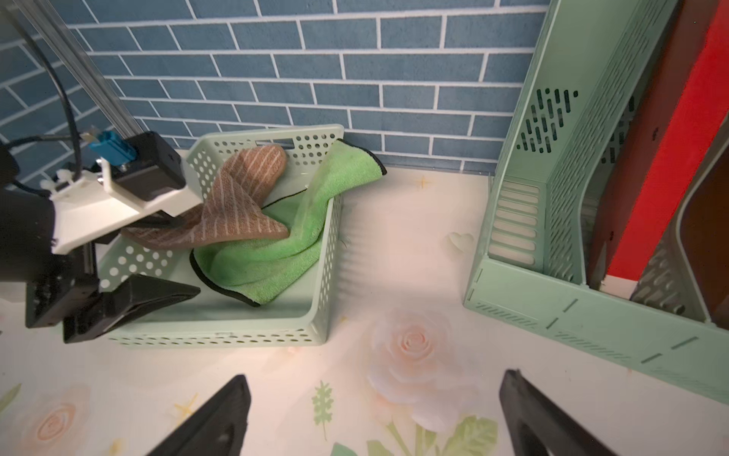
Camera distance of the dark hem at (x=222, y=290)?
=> Depth: 32.7 cm.
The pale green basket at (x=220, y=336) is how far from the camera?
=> About 25.9 cm from the camera.
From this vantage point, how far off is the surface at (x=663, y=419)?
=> About 23.2 cm from the camera.
